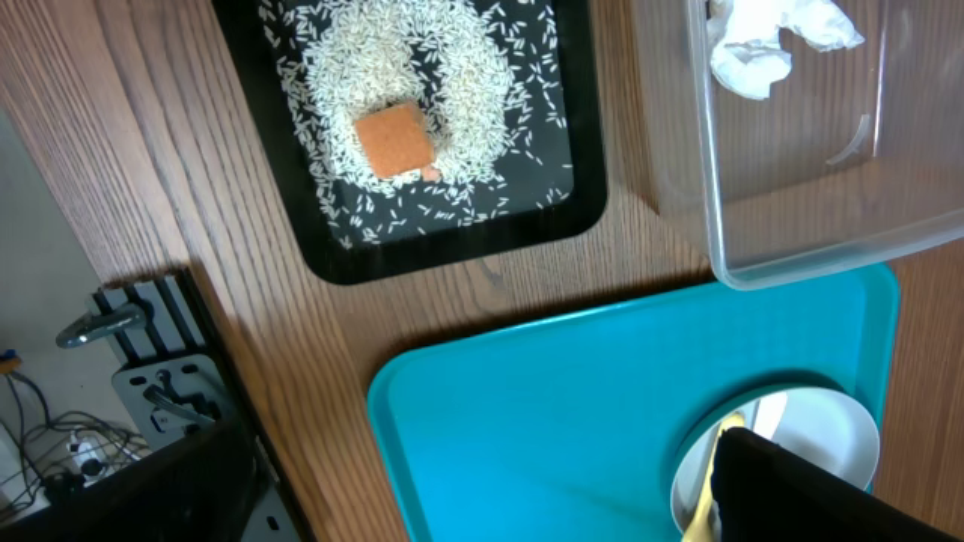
From the end effector fingertips to the orange cube at (393, 136) it is 22.3 centimeters.
The axial distance from the jaws to the teal tray at (536, 414) is 23.2 centimeters.
The gap between the jaw tips and the black tray at (366, 262) is about 24.6 centimeters.
The side offset from the fingertips to the teal tray at (536, 414) works out to 4.3 centimeters to the right.
